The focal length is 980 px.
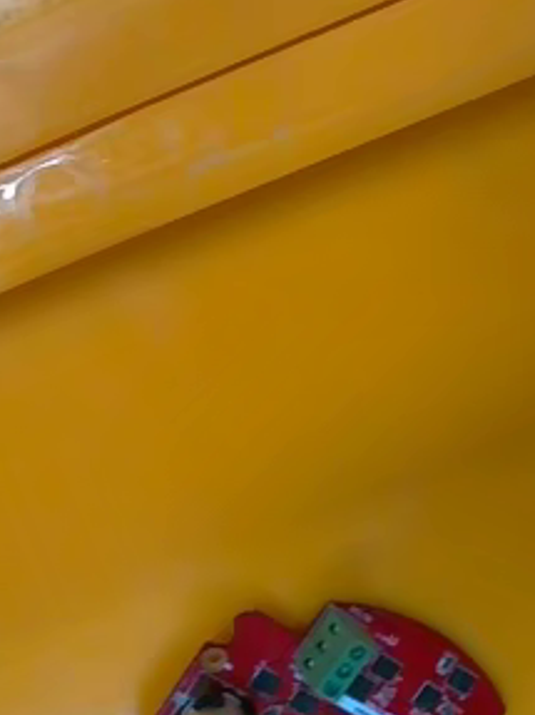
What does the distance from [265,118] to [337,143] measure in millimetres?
10

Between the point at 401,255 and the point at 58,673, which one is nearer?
the point at 401,255

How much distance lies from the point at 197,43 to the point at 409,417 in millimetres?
108

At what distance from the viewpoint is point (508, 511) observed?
22.2 cm

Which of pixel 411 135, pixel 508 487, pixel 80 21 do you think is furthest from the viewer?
pixel 508 487

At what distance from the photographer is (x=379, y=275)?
8.08 inches

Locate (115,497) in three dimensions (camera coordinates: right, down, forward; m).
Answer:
(-0.034, 0.031, 0.215)

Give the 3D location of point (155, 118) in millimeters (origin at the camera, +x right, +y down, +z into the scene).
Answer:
(-15, -31, 132)

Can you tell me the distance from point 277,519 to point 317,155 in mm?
106

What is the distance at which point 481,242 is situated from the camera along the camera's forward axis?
8.06 inches

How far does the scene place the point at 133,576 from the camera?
0.22 metres

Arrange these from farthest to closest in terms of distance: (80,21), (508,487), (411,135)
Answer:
(508,487)
(411,135)
(80,21)

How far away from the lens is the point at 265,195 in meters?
0.20

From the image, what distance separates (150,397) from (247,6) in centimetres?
9.9

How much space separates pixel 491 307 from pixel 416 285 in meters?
0.02

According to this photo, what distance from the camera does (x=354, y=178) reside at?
199 mm

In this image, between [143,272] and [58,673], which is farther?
[58,673]

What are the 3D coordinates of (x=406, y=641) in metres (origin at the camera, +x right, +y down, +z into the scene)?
(0.033, 0.067, 0.227)

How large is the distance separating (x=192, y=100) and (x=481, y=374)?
0.11 meters

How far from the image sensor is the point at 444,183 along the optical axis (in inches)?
7.91

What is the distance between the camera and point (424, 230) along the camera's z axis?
0.667ft

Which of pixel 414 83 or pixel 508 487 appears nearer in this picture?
pixel 414 83

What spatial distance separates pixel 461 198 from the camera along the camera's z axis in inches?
7.95
